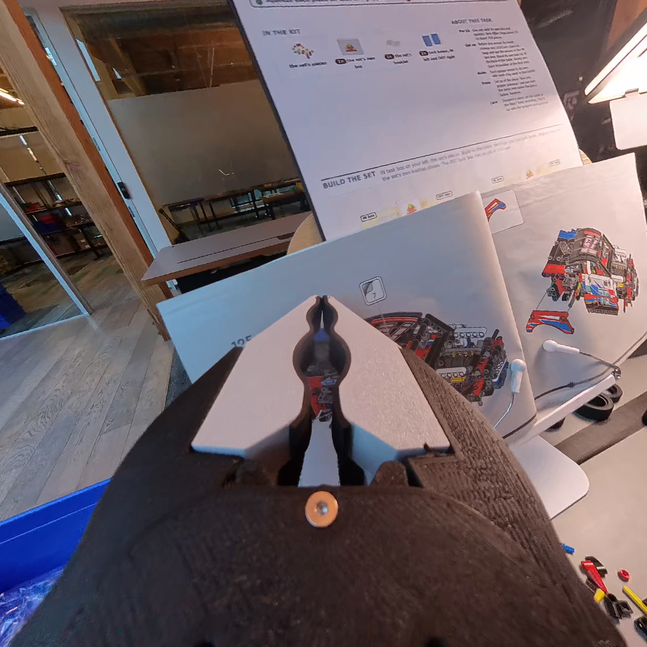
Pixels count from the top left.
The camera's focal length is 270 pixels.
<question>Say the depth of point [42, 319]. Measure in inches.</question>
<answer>128.3in.</answer>
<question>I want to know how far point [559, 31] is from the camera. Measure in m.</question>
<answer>2.803m.</answer>
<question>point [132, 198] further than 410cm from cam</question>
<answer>No.</answer>
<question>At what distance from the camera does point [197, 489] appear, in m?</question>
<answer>0.056m.</answer>
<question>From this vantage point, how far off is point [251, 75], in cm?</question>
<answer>283.0cm.</answer>
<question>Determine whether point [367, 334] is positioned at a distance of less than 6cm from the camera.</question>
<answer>No.</answer>
